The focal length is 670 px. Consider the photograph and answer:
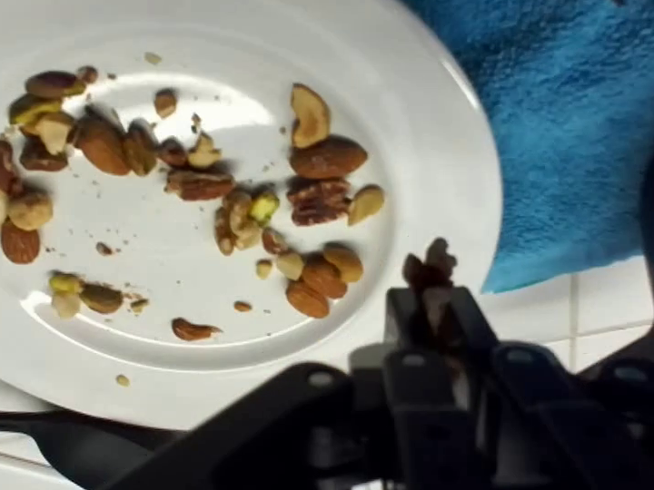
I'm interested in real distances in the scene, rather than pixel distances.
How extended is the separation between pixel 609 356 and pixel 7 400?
0.28 m

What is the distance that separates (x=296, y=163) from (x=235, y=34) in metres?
0.04

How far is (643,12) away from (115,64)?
0.493 ft

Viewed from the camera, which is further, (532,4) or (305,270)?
(305,270)

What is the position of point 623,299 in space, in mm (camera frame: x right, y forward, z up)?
(123, 280, -23)

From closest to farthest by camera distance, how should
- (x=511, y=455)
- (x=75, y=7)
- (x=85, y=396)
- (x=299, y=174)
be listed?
(x=511, y=455) < (x=75, y=7) < (x=299, y=174) < (x=85, y=396)

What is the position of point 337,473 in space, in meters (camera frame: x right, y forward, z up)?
(0.002, 0.122, -0.042)

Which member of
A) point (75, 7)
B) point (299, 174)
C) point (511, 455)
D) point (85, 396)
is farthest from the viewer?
point (85, 396)

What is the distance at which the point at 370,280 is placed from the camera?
9.62 inches

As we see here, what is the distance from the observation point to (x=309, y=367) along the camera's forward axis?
0.397ft

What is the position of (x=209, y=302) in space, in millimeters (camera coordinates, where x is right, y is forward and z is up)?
(-45, 255, -22)

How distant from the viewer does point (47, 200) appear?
21.9 cm

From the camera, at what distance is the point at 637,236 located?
249 mm

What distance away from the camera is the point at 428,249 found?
0.22 m

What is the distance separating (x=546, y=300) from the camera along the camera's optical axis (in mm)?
278

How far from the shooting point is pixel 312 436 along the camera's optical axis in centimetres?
11.4

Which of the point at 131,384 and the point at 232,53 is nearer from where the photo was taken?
the point at 232,53

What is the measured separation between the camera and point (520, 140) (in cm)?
21.7

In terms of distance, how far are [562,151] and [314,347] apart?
118 millimetres

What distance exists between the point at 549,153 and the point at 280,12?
0.10 metres

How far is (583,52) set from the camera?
7.75 inches

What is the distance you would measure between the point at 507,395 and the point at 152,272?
15.7 centimetres

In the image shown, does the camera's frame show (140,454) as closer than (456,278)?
No
